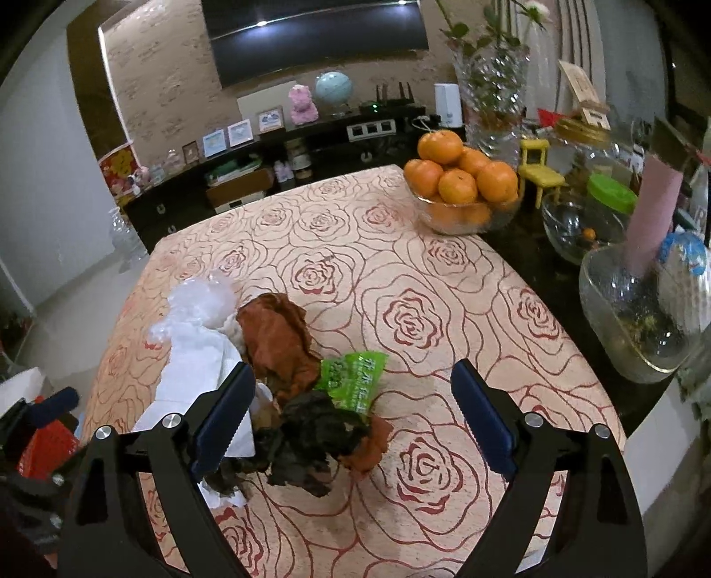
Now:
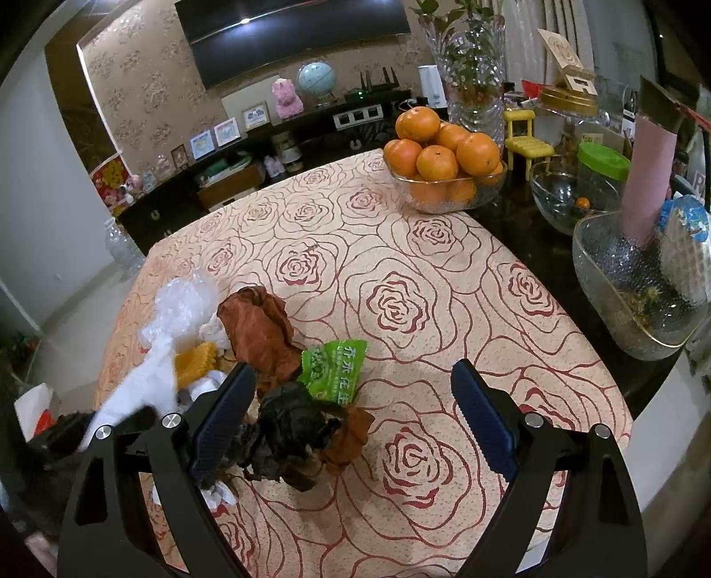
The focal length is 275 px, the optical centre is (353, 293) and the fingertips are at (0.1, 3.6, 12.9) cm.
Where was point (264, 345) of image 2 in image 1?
[286, 352]
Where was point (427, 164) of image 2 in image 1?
[449, 187]
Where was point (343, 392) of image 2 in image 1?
[361, 402]
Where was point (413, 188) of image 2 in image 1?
[432, 208]
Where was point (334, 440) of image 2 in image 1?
[360, 447]
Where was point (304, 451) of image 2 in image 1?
[325, 458]
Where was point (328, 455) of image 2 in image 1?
[353, 462]
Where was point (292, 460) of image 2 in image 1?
[317, 466]
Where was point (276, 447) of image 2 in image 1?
[300, 453]
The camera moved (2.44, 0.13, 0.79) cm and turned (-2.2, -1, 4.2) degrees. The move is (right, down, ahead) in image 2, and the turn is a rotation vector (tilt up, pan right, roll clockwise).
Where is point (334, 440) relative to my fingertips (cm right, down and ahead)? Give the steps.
Same point in image 1: (360, 447)
Lens distortion: too large to triangulate
Estimated depth ≈ 14.6 cm
Right of the camera ≈ -1.1 cm
Down from the camera ≈ 8.7 cm
From the fingertips = (right, down, depth) - fingertips = (-1.1, 8.7, 14.6) - (0.1, 3.6, 12.9) = (-1.2, 5.1, 1.7) cm
Between the fingers? no
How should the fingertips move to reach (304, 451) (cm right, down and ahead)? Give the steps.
Same point in image 1: (325, 458)
Lens distortion: too large to triangulate
Estimated depth ≈ 14.6 cm
Right of the camera ≈ -3.0 cm
Down from the camera ≈ 9.7 cm
From the fingertips = (right, down, depth) - fingertips = (-3.0, 9.7, 14.6) - (0.1, 3.6, 12.9) = (-3.1, 6.1, 1.7) cm
Between the fingers? no
